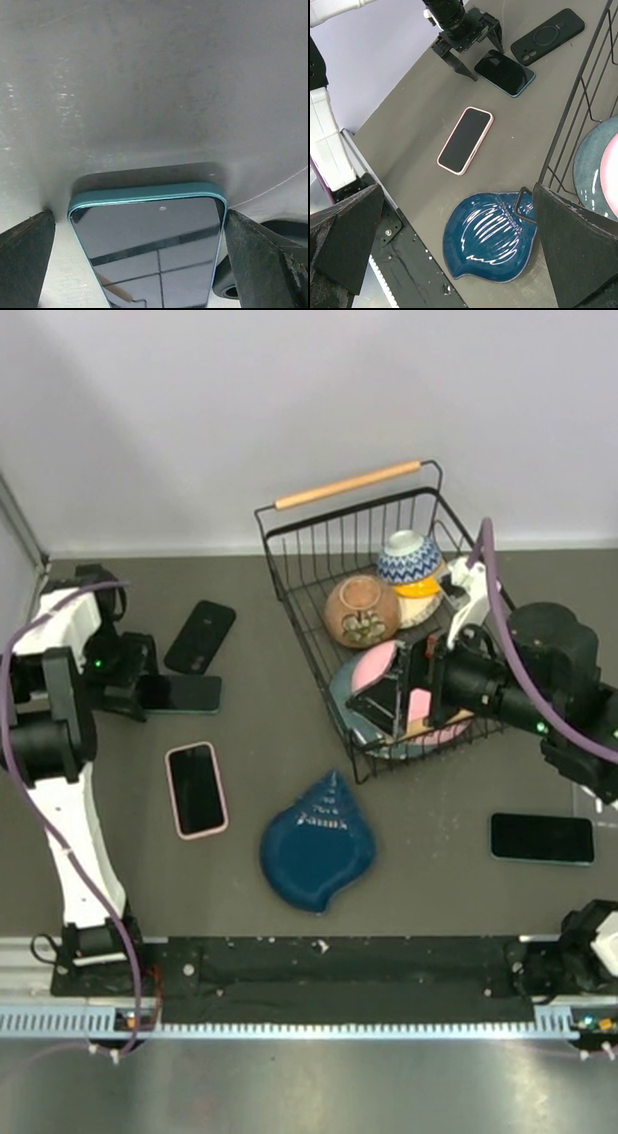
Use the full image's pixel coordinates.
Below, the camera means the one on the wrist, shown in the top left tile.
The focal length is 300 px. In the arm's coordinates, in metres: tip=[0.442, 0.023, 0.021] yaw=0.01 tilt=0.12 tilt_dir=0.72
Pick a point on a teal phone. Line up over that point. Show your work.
Teal phone: at (146, 250)
Spot straight below the gripper: (136, 216)
Gap right in the picture ≈ 0.005 m
Gap up in the picture ≈ -0.022 m
Picture right, in the arm's axes = (cos(yaw), sin(yaw)) = (cos(0.01), sin(0.01)) = (1.000, 0.010)
Picture up, in the arm's axes = (-sin(yaw), cos(yaw)) = (-0.010, 1.000)
Move = gap right × picture right + gap up × picture up = 0.005 × (1.000, 0.010) + (-0.022) × (-0.010, 1.000) = (0.005, -0.022) m
Goal = tip + move = (0.442, 0.023) + (0.005, -0.022) = (0.447, 0.001) m
Length of the move = √(0.005² + (-0.022)²) = 0.023 m
Lined up before the move (within 0.02 m)? 0.023 ≥ 0.02, so no
